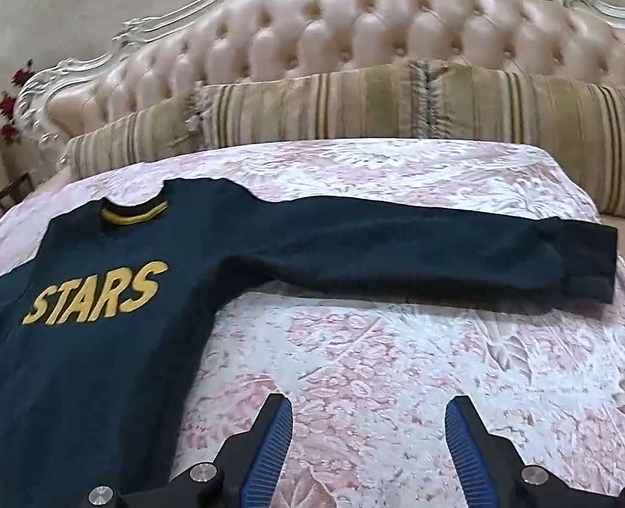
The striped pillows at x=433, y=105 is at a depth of 72 cm.
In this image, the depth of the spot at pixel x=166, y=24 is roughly 101 cm.
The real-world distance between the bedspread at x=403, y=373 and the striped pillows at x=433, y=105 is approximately 68 cm.
